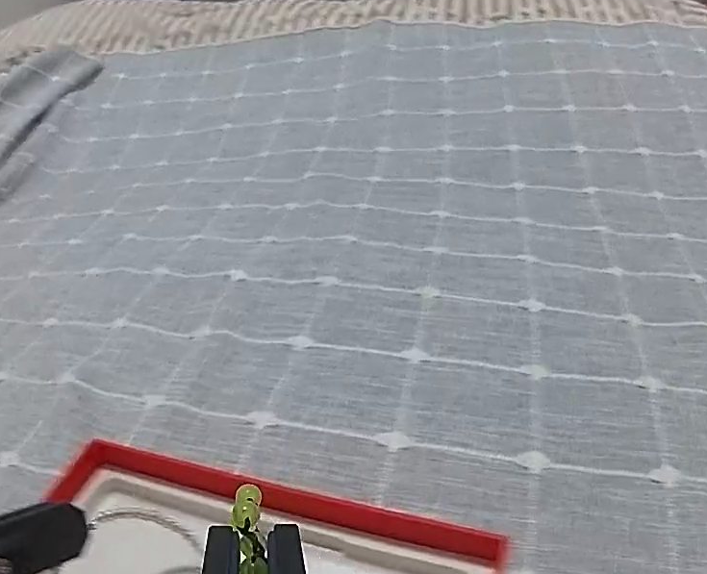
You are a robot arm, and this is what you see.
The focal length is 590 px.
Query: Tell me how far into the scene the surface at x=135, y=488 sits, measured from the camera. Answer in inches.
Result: 9.2 in.
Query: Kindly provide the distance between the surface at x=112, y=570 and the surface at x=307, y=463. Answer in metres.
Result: 0.120 m.
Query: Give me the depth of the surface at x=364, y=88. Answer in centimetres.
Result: 72.6 cm.
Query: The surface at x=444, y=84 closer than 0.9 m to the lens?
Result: Yes.
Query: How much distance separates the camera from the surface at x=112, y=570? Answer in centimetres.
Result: 20.3 cm.
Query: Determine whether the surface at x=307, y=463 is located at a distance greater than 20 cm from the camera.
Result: Yes.
